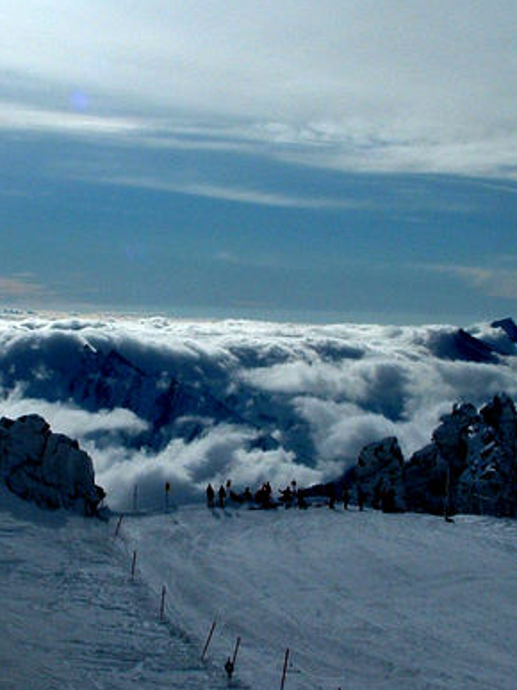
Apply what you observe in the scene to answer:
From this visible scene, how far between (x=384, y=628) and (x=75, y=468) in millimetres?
31969

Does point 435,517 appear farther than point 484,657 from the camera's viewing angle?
Yes

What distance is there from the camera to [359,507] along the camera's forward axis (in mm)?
62046

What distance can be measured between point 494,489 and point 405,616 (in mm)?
34880

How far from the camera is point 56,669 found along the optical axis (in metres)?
24.1

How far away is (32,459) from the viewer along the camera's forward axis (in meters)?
57.7

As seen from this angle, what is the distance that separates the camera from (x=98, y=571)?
131 feet

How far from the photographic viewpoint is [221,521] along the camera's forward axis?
5478 centimetres

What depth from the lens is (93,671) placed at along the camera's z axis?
79.7 feet

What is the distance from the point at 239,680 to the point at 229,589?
42.1 ft

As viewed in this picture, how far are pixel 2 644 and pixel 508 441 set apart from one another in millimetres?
52778

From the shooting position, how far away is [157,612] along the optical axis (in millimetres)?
32485

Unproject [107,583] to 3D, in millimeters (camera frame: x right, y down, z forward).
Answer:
(-5929, 9308, 37248)

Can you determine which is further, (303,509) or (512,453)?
(512,453)

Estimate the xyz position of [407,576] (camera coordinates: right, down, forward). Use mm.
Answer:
(5859, 9241, 39461)

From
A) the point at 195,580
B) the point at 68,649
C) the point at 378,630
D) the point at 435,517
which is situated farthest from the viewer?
the point at 435,517

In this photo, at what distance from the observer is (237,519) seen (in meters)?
55.2

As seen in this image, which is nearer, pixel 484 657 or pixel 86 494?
pixel 484 657

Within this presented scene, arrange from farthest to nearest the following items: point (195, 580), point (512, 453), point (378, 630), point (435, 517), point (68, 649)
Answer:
point (512, 453)
point (435, 517)
point (195, 580)
point (378, 630)
point (68, 649)

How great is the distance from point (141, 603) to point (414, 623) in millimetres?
9374

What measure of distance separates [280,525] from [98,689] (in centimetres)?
3059

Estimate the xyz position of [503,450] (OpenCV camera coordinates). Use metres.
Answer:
(17.21, 7.38, 70.16)

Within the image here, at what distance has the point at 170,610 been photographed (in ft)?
108
